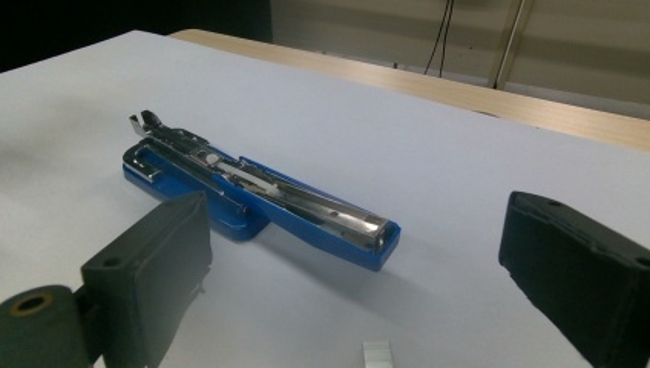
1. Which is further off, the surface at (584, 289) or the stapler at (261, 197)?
The stapler at (261, 197).
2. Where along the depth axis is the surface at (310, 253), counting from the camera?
19.3 centimetres.
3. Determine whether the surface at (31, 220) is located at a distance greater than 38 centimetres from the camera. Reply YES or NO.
NO.
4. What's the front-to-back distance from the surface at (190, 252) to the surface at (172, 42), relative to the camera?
40.6 centimetres.
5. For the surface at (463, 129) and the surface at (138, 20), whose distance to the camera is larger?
The surface at (138, 20).
